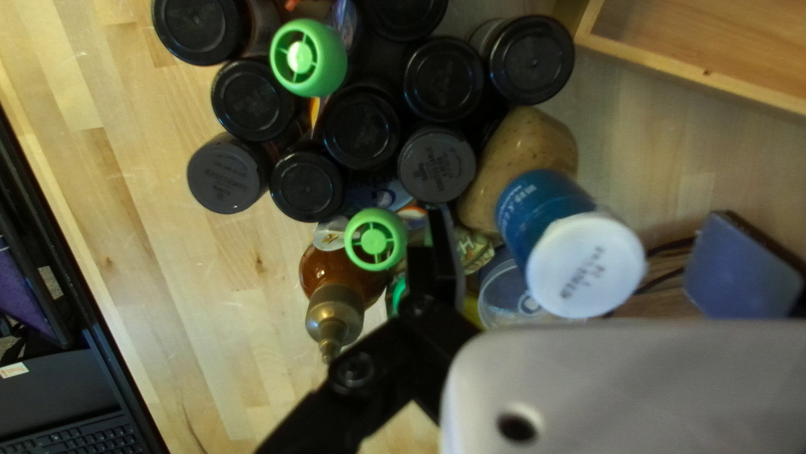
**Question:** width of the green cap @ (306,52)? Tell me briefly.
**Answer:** 3.3 centimetres wide.

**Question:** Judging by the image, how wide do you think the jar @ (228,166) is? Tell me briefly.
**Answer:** That'd be about 4.7 centimetres.

